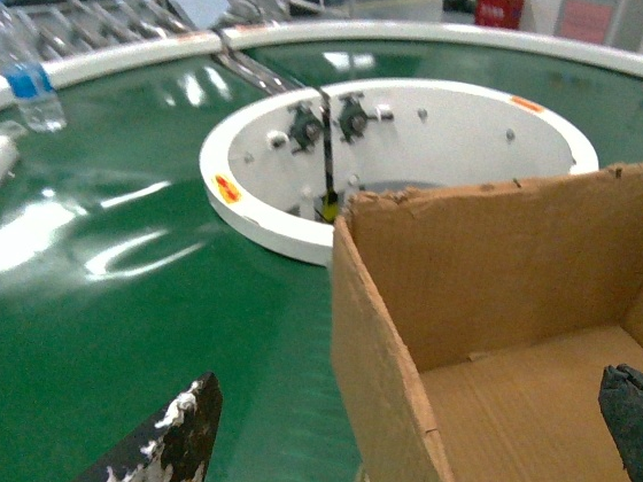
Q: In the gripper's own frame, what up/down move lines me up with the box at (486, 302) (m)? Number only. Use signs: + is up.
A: -0.155
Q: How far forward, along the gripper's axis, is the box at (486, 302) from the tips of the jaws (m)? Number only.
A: 0.270
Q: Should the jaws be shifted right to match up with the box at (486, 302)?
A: Yes.
